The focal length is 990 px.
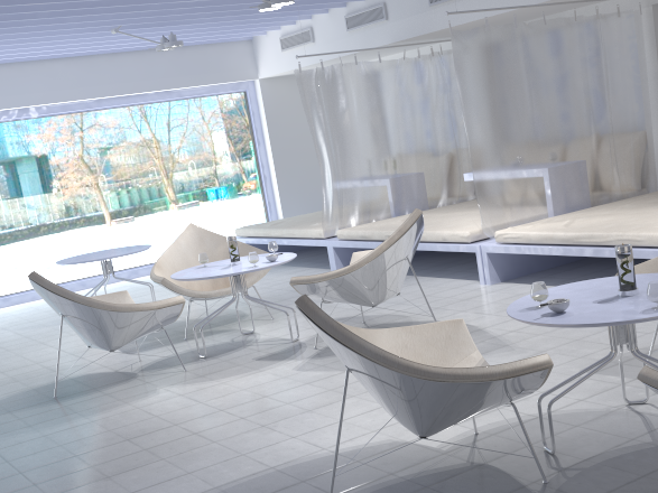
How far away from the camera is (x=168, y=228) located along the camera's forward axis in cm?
1326

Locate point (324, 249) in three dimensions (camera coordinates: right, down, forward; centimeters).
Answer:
(-5, 3, 1116)

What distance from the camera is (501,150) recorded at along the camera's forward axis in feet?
24.1

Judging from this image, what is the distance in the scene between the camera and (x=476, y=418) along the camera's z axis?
419 cm

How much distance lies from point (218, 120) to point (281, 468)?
10.0 meters

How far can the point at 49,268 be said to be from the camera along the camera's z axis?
12497mm

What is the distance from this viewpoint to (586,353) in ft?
16.2

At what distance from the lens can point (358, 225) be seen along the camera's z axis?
913cm

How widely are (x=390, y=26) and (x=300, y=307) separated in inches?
255

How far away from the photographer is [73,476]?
14.3 ft

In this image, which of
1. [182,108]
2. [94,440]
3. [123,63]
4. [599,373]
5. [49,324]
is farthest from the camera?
[182,108]

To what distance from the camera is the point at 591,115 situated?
7.81m

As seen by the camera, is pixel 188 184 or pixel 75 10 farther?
pixel 188 184

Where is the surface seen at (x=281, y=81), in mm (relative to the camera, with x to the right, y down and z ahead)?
(-554, -1970, 12070)

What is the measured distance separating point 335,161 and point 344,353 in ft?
19.7

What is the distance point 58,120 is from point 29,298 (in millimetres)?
2749

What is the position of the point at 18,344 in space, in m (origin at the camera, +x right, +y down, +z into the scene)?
(-2.48, 0.79, 8.11)

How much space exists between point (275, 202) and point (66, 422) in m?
7.07

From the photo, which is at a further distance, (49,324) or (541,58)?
(49,324)

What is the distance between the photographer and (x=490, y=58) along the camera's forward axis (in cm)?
730

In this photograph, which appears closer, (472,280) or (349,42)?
(472,280)

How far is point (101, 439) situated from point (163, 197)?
855 cm

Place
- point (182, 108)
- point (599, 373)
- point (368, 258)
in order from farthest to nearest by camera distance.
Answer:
1. point (182, 108)
2. point (368, 258)
3. point (599, 373)
